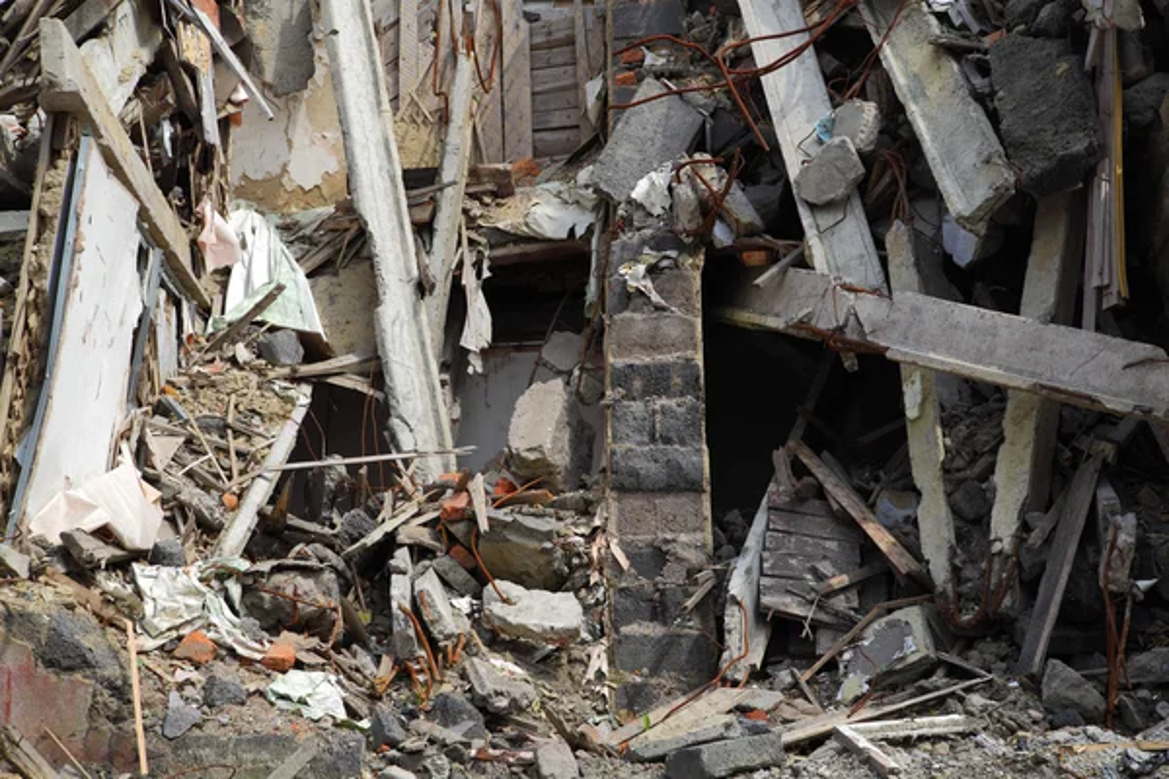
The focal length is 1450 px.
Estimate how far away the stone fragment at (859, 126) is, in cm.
843.8
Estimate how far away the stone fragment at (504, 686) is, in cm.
703.1
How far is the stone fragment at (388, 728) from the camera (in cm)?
646.7
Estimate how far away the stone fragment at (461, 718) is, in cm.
677.3
